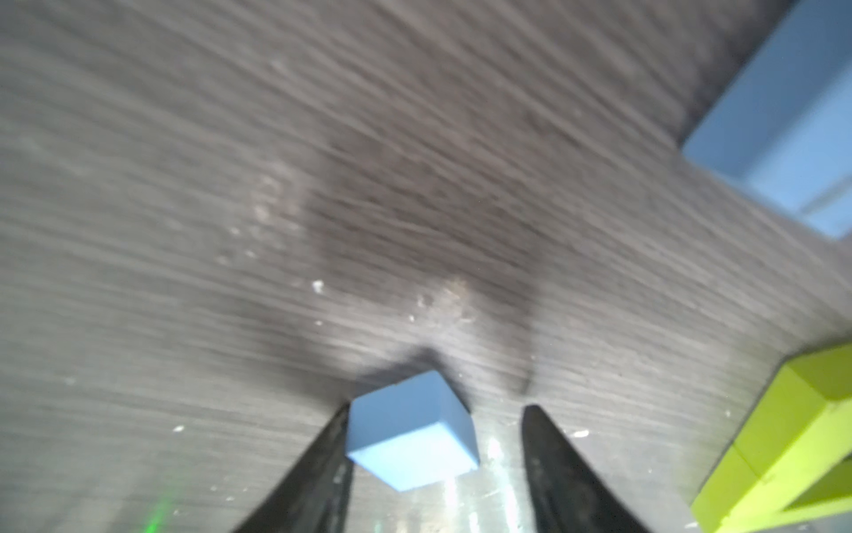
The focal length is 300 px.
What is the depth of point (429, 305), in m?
0.072
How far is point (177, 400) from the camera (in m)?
0.083
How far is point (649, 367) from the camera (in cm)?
9.6
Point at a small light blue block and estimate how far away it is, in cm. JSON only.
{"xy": [409, 437], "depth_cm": 7.5}
